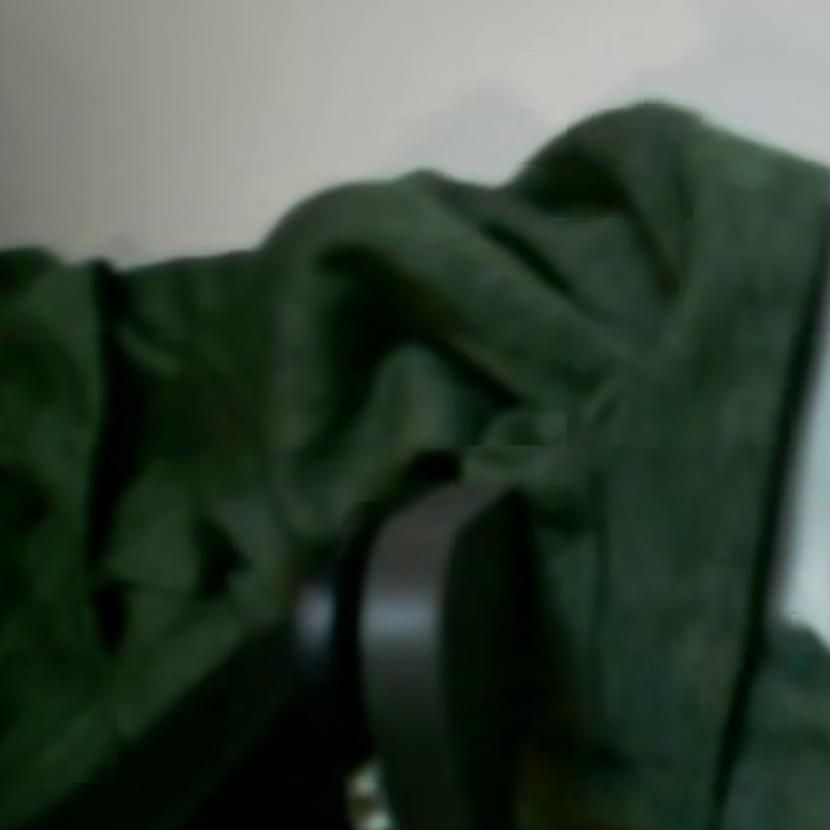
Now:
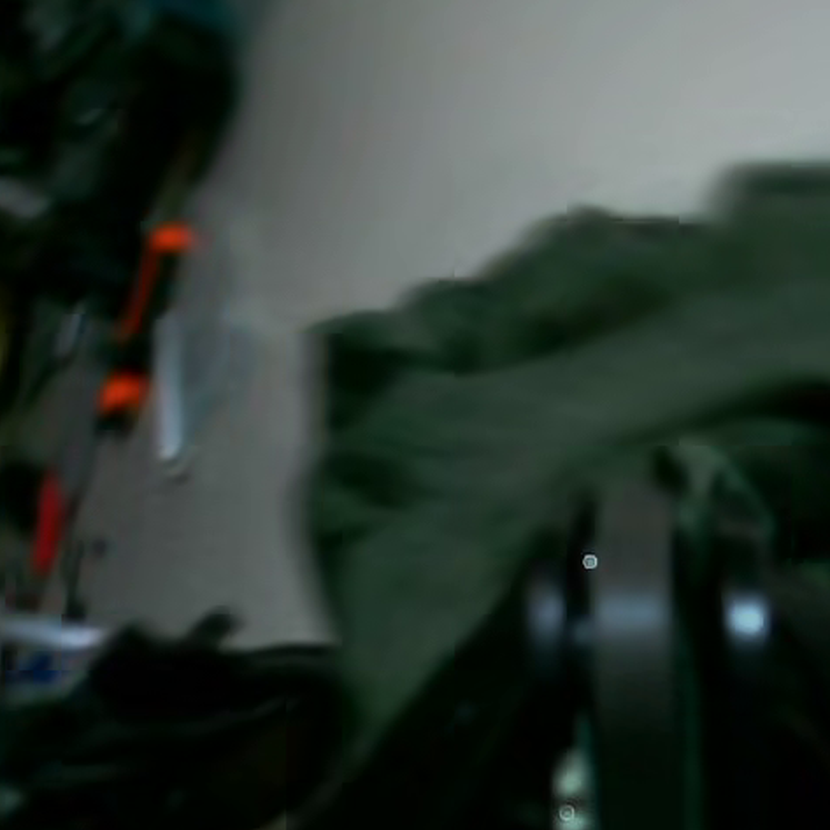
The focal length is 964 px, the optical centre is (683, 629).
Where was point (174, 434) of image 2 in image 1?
out of view
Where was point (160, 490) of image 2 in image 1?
out of view
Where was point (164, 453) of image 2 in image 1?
out of view
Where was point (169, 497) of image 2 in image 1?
out of view
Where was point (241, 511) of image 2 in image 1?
out of view
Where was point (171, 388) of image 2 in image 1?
out of view
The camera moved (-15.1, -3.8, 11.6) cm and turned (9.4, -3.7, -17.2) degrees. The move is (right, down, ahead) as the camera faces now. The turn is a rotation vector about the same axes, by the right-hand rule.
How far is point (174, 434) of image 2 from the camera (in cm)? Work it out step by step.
Same point in image 1: out of view, so can't triangulate
Depth: about 51.0 cm
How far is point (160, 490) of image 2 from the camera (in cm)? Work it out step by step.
Same point in image 1: out of view, so can't triangulate
Depth: about 51.4 cm
